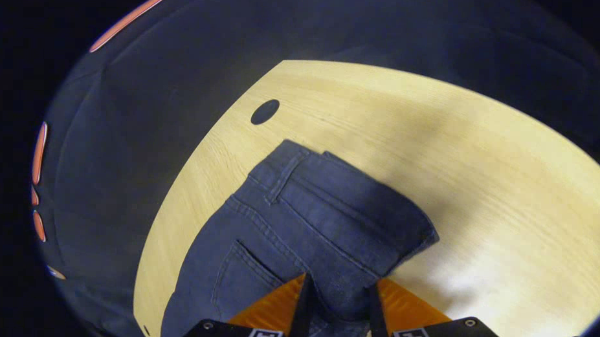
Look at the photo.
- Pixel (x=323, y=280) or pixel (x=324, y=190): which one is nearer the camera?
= pixel (x=323, y=280)
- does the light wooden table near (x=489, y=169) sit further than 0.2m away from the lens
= No
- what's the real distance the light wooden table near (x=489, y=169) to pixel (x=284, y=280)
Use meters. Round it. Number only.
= 0.19
